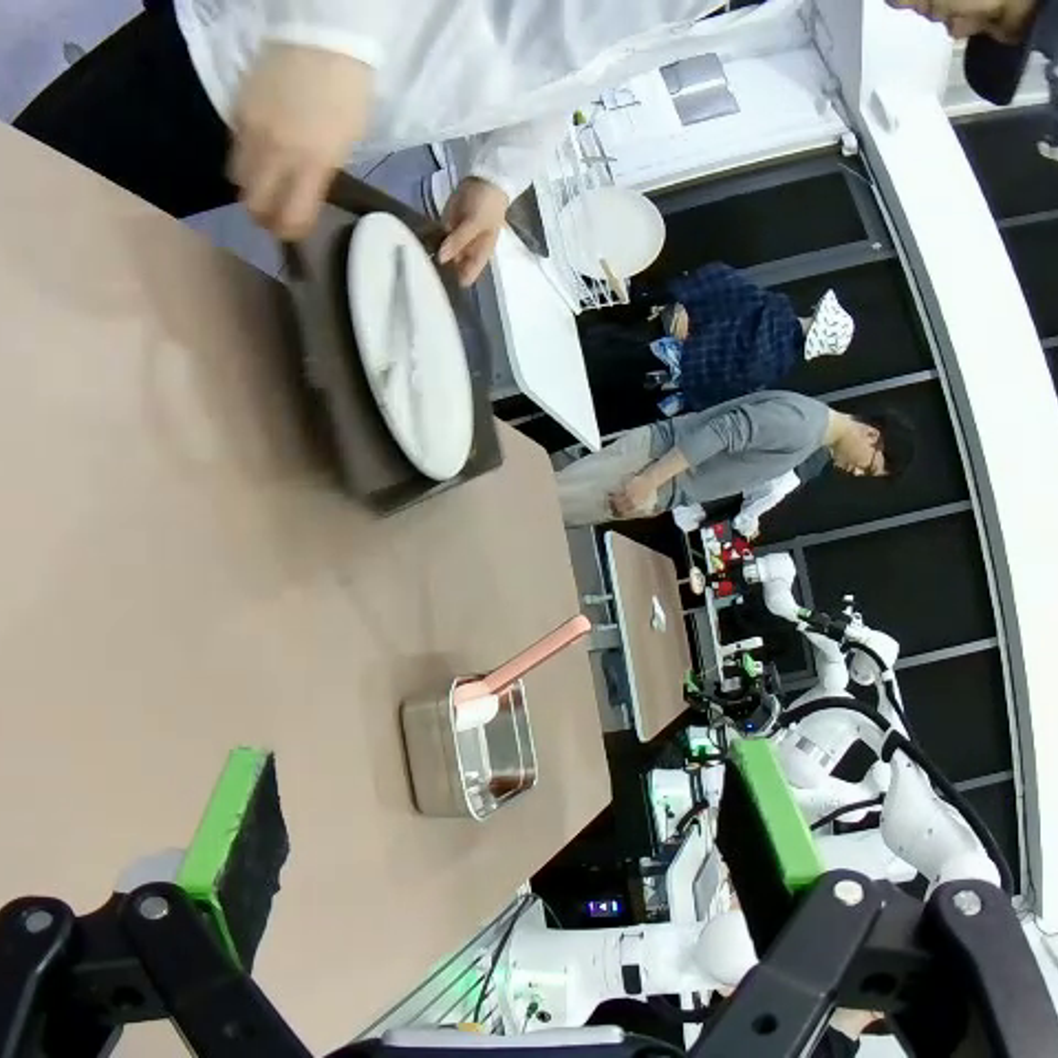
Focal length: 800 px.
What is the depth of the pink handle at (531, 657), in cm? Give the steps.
Physical size ≈ 10.8 cm
Edges: (488, 687), (586, 620)
Apparent size = √((586 − 488)² + (687 − 620)²) = 119 px
Distance = focal length × physical size / apparent size = 800 × 10.8 / 119 = 72.6 cm
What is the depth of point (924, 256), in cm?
406.7
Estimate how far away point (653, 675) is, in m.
2.336
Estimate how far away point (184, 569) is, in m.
0.467
